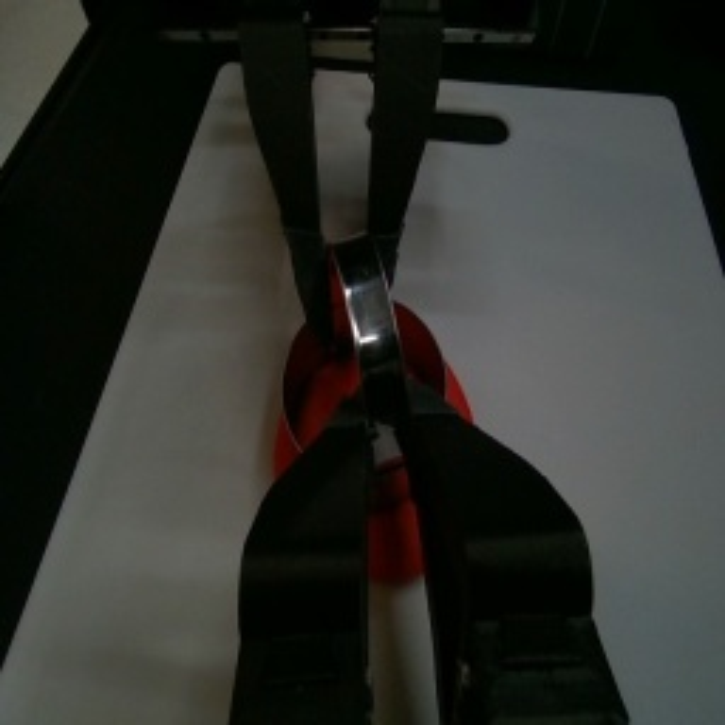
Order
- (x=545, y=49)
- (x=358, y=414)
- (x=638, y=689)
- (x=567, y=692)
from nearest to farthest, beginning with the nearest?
(x=567, y=692)
(x=358, y=414)
(x=638, y=689)
(x=545, y=49)

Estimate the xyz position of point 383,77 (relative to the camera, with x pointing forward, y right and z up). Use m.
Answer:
(0.157, 0.008, 0.076)

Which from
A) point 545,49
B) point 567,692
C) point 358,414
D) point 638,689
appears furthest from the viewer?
point 545,49

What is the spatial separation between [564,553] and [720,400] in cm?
18.6

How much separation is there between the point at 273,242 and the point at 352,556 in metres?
0.19

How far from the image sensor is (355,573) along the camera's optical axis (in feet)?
0.23

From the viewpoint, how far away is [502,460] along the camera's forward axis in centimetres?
9.4

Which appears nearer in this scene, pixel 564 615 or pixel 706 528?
pixel 564 615

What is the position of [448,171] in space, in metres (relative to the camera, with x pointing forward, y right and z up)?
(0.259, 0.051, 0.084)

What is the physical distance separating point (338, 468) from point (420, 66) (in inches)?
4.57

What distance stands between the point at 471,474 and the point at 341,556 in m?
0.03

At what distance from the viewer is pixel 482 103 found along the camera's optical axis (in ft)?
0.93

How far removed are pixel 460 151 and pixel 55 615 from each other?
0.862 ft

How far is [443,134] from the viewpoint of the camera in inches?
10.73

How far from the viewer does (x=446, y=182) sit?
0.838 feet

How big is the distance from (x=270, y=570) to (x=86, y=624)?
142mm

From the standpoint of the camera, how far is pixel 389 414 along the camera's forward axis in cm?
12.8

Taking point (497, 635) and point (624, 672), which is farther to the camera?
point (624, 672)

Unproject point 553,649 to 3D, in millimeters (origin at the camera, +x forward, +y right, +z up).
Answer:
(68, 30, -33)

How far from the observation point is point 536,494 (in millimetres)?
82

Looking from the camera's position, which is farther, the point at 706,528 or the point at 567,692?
the point at 706,528

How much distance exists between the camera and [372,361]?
0.12m

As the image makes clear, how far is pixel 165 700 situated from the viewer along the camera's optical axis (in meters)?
0.16
